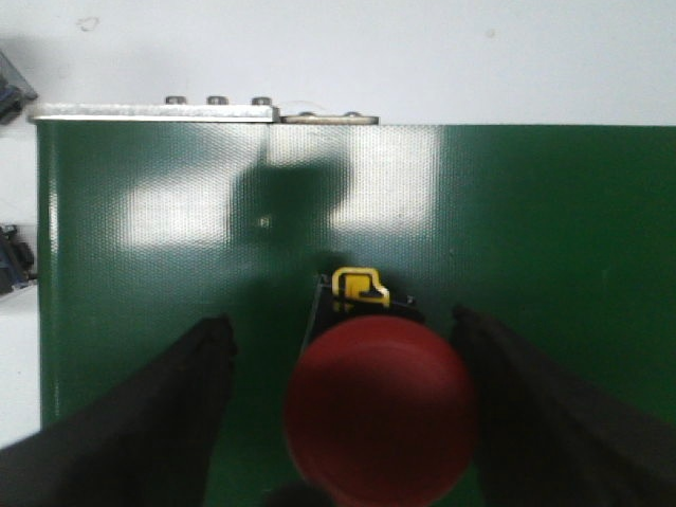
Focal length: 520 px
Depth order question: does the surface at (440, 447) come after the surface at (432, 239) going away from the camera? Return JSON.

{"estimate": false}

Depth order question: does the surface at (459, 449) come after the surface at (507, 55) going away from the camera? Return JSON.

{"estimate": false}

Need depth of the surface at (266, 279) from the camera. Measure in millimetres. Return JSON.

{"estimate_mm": 172}

